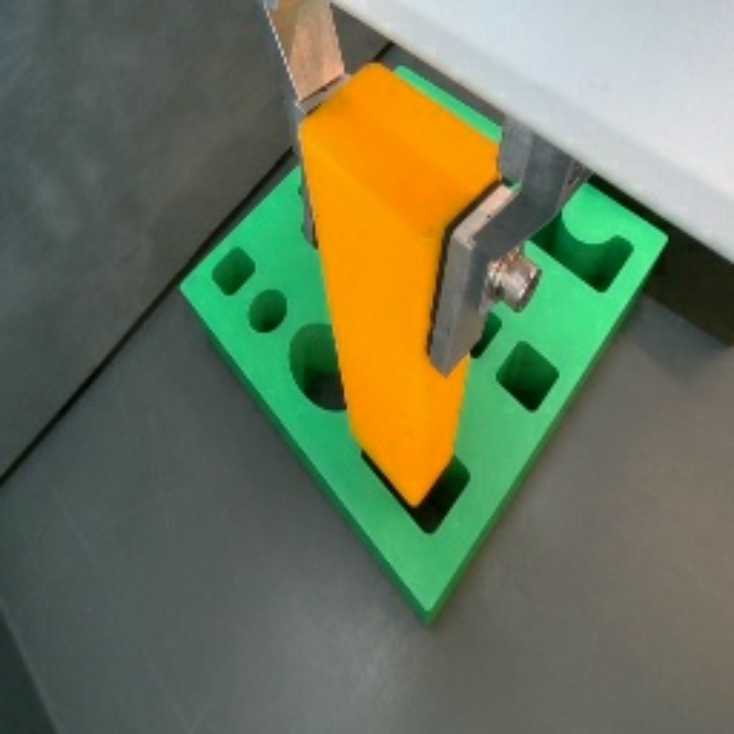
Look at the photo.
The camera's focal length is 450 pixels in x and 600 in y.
Query: depth of the point at (24, 104)
Report lengths in centimeters.
Result: 31.8
Query: Which is the more faraway one, the point at (678, 520) or the point at (73, 176)?
Result: point at (73, 176)
Query: Find the real distance, not the image one, between the point at (471, 431) and the point at (678, 520). Report lengths in centimeters.
Result: 13.2
